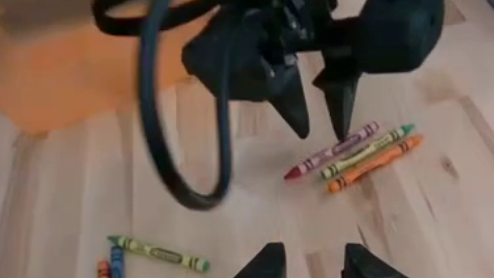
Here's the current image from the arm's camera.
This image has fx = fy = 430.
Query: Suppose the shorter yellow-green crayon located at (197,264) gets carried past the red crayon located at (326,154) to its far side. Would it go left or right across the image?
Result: right
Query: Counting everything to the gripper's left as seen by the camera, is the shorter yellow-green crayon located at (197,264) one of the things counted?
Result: yes
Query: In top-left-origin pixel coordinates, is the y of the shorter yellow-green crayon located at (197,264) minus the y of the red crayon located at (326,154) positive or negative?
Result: positive
